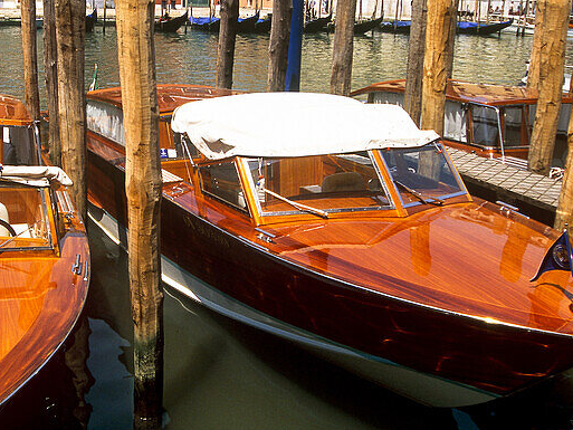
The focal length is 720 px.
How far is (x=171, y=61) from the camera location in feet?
83.2

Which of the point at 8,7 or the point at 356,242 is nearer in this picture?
the point at 356,242

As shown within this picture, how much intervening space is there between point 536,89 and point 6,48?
2286 cm

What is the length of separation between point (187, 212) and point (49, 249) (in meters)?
1.61

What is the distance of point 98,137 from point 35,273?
465cm

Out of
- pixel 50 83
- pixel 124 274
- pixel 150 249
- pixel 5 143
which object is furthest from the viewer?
pixel 50 83

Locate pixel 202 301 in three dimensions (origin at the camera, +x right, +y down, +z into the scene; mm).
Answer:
(-746, 753, 6408)

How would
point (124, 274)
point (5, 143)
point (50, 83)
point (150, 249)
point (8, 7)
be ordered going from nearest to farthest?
point (150, 249) < point (5, 143) < point (124, 274) < point (50, 83) < point (8, 7)

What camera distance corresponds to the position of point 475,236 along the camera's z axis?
5553 millimetres

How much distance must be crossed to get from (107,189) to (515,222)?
4249 mm

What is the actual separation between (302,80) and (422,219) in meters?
17.2

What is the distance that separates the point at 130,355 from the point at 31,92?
5280 mm

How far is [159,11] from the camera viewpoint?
41.7m

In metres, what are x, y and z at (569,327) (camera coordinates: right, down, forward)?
(1.58, 0.63, 4.51)

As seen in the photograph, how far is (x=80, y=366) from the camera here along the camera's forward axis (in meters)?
5.65

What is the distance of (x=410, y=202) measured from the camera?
5957 millimetres

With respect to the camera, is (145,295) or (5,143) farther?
(5,143)

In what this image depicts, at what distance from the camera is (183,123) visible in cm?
616

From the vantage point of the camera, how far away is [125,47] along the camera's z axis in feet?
14.8

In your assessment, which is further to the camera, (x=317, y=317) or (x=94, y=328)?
(x=94, y=328)

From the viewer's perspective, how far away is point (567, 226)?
6226 mm

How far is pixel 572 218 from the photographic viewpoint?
6221 mm

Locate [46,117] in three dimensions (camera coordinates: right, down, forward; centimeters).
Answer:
(-363, -146, 1049)
